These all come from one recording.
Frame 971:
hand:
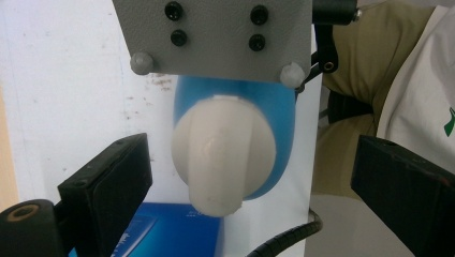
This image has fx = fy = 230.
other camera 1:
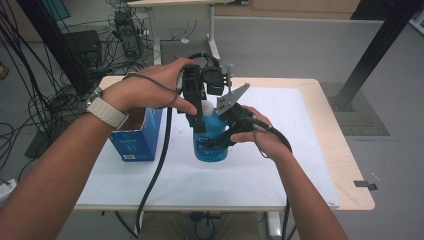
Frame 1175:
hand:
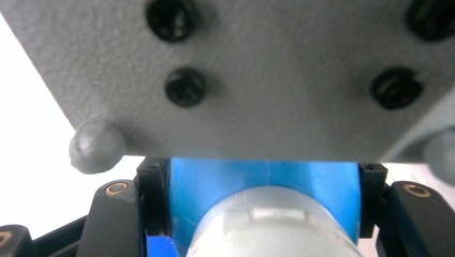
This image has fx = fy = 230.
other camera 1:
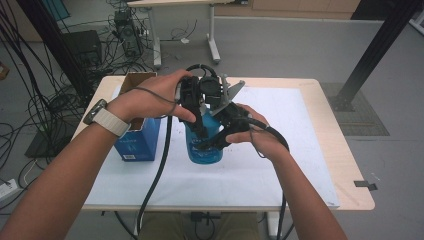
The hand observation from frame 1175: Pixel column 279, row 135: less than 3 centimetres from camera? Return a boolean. false
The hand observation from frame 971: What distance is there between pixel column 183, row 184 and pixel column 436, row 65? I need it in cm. around 42.6 centimetres
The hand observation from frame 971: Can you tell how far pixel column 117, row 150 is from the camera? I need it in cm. around 8.1 centimetres
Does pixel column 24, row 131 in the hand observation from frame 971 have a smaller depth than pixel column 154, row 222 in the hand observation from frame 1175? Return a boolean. false
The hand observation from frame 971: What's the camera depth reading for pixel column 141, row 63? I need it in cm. around 9.5 centimetres
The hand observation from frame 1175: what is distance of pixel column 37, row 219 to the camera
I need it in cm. around 36.3 centimetres
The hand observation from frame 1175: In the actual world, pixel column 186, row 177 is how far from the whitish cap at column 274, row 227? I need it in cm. around 3.1 centimetres
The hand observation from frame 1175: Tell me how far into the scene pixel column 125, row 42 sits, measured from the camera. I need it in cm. around 4.2 centimetres
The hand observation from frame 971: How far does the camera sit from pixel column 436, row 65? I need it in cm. around 34.3 centimetres
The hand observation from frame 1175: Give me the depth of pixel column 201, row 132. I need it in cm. around 5.3 centimetres
